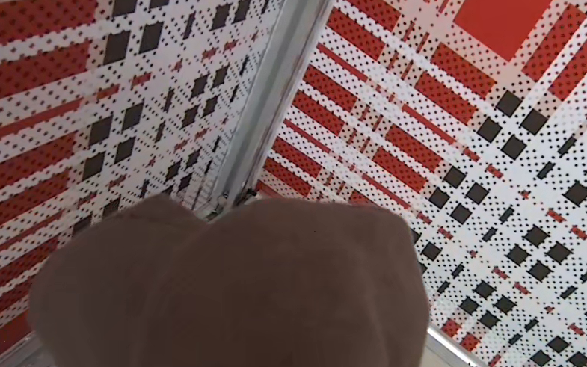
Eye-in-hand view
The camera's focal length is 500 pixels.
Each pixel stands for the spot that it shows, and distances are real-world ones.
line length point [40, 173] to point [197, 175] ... 24.4 cm
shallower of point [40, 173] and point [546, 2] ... point [40, 173]
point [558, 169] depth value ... 48.7 cm
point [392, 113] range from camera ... 55.3 cm
